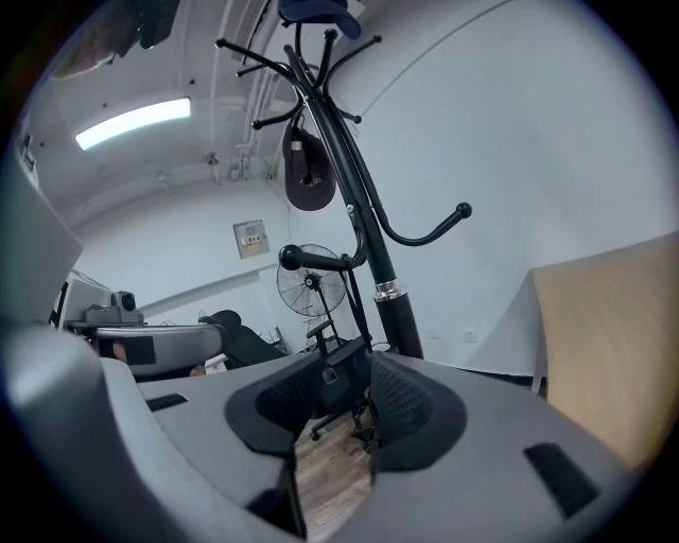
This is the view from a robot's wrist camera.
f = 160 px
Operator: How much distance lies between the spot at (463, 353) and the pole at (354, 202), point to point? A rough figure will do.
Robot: Looks like 1338mm.
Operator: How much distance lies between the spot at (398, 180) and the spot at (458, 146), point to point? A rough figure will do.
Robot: Looks like 458mm.
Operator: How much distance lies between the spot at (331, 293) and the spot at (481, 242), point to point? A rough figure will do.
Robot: Looks like 1636mm.
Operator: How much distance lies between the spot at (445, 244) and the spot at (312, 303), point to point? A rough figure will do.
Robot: Looks like 1692mm.
